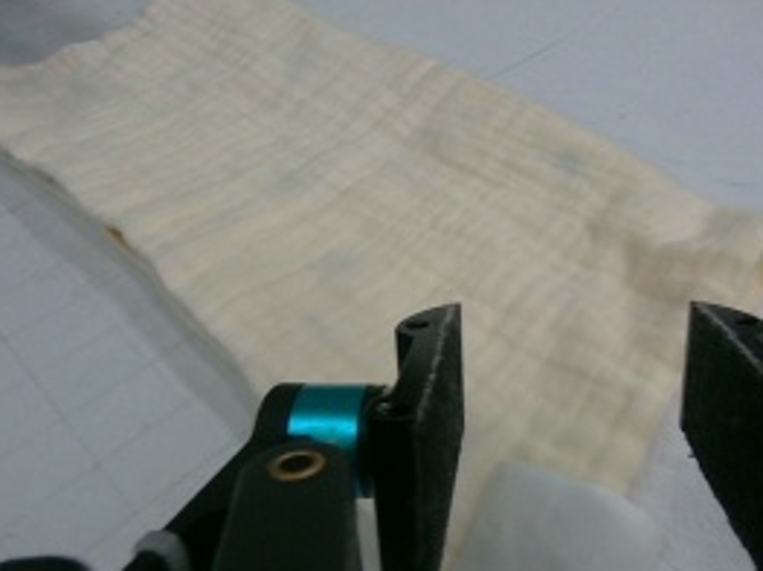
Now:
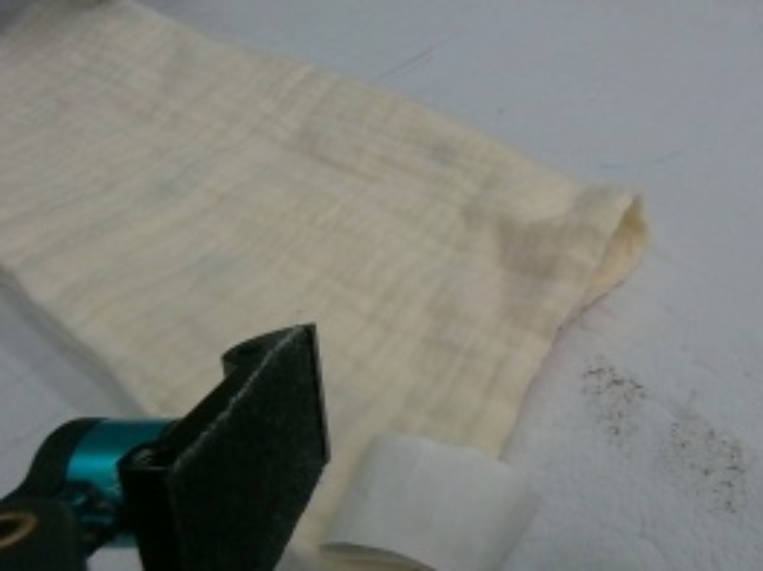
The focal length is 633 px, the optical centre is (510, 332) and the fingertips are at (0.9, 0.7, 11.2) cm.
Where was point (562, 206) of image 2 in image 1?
[695, 228]
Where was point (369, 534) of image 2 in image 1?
out of view
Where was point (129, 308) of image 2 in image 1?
[256, 303]
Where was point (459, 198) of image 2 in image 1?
[586, 211]
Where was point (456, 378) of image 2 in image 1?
[584, 406]
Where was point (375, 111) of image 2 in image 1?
[500, 112]
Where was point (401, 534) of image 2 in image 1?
out of view
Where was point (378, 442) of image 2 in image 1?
[504, 468]
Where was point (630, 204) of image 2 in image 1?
out of view
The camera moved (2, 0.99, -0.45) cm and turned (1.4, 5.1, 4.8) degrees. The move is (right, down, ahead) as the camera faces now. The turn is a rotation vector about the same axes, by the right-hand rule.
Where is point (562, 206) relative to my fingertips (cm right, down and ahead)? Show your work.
Match in image 1: (695, 228)
Lens distortion: small
Without the rotation = (695, 228) rotated by (-1.4, -5.1, -4.8) degrees = (626, 233)
Disparity in x = 626 − 562 = 64 px
Pixels from centre = 626 − 510 = 116 px
Depth = (focal length × move right − pixels from centre × move ahead) / disparity = (633 × 2 − 116 × (-0.45)) / 64 = (1266 − (-52.2)) / 64 = 1318.2 / 64 = 20.6 cm
Right of the camera = (x − centre x) × depth / focal length = (562 − 510) × 20.6 / 633 = 1.7 cm
Down from the camera = (y − centre y) × depth / focal length = (206 − 332) × 20.6 / 633 = -4.1 cm
From the fingertips = (right, down, depth) − fingertips = (1.7, -4.1, 20.6) − (0.9, 0.7, 11.2) = (0.8, -4.8, 9.4) cm
Between the fingers? no
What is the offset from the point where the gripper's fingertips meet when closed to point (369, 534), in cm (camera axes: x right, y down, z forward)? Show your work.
Match in image 1: out of view, so can't triangulate
Estimated depth ≈ 12.9 cm
Right of the camera = (x − centre x) × depth / focal length = (369 − 510) × 12.9 / 633 = -2.9 cm
Down from the camera = (y − centre y) × depth / focal length = (534 − 332) × 12.9 / 633 = 4.1 cm
From the fingertips = (right, down, depth) − fingertips = (-2.9, 4.1, 12.9) − (0.9, 0.7, 11.2) = (-3.8, 3.4, 1.7) cm
Between the fingers? no
